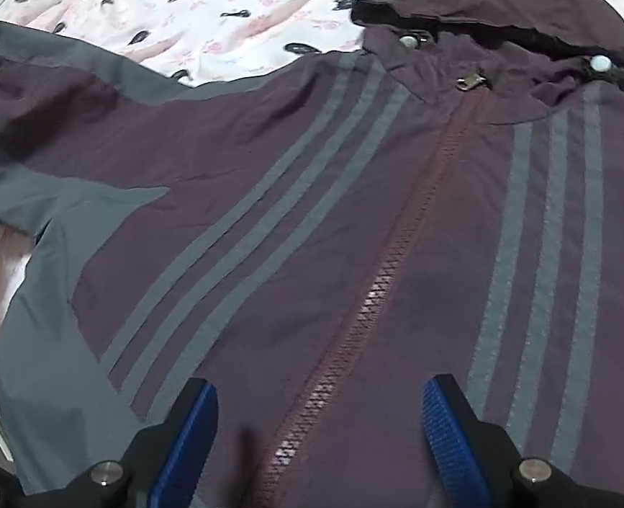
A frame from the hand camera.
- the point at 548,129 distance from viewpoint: 7.7 inches.
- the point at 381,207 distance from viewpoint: 7.7 inches.
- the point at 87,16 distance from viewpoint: 21.8 inches.
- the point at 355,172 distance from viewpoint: 8.3 inches.
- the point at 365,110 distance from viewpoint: 9.1 inches.
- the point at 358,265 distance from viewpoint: 7.1 inches.
